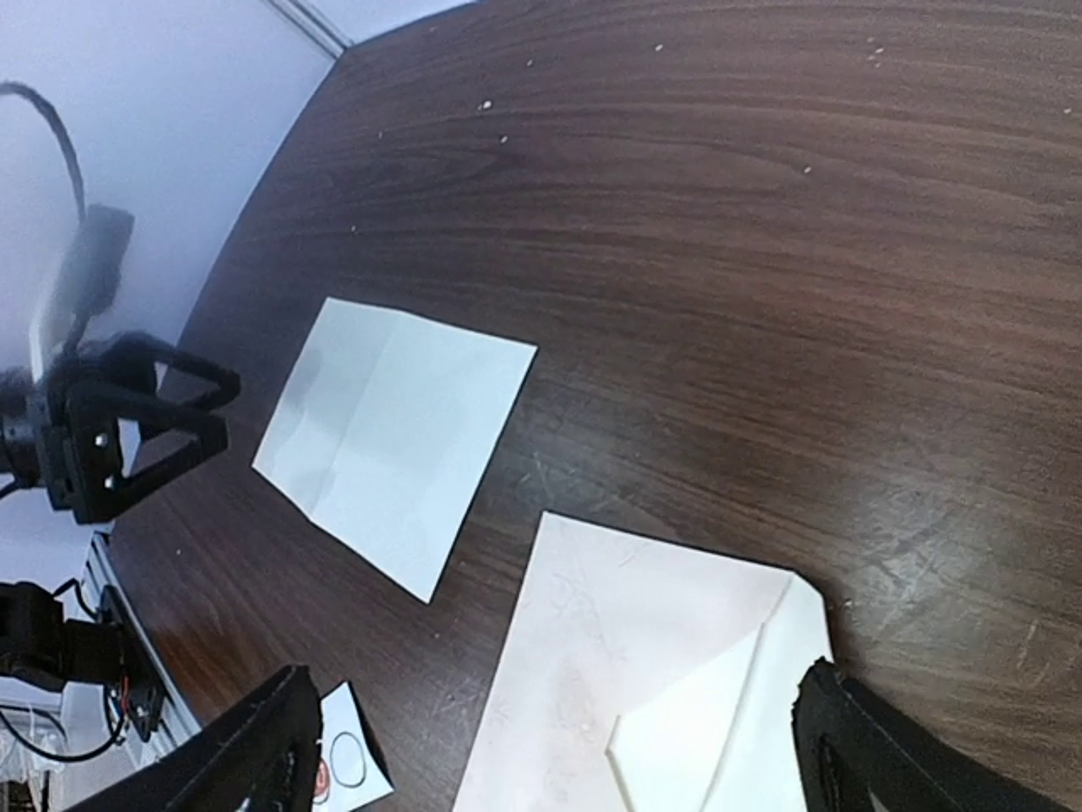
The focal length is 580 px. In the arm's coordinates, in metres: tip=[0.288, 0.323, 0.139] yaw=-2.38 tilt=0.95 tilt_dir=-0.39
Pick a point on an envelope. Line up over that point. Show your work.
Envelope: at (655, 660)
Going straight down, the gripper lands at: (729, 667)
Offset right in the image: about -0.030 m
Offset up in the image: about 0.005 m
Image right, in the arm's axes = (cos(yaw), sin(yaw)) = (cos(-2.38), sin(-2.38)) = (-0.724, -0.690)
Image up, in the arm's axes = (-sin(yaw), cos(yaw)) = (0.690, -0.724)
Move = offset right * image right + offset up * image up = -0.030 * (-0.724, -0.690) + 0.005 * (0.690, -0.724) = (0.025, 0.017) m
New position = tip + move = (0.288, 0.323) + (0.025, 0.017) = (0.313, 0.340) m
Length of the move = sqrt(0.025^2 + 0.017^2) = 0.030 m
Lined up before the move (within 0.02 m)? 0.030 >= 0.02, so no
